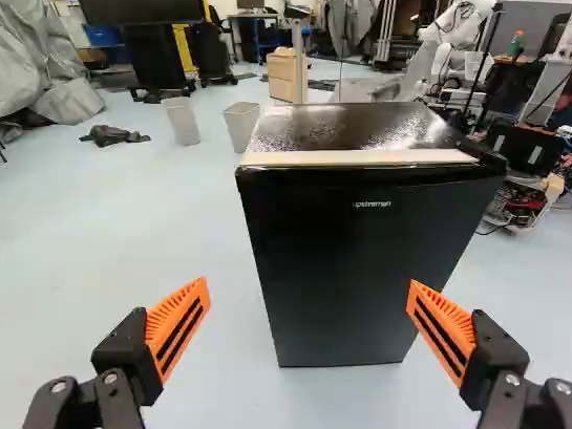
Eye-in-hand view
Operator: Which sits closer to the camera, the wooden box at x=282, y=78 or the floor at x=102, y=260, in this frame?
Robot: The floor.
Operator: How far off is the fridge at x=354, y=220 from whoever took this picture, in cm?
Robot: 47.2 cm.
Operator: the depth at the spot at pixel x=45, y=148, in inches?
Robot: 115.8 in.
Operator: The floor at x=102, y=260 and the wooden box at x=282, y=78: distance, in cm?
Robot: 317.0 cm.
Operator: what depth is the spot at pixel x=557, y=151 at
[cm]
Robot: 93.6 cm.
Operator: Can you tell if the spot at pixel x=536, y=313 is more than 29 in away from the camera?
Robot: Yes.
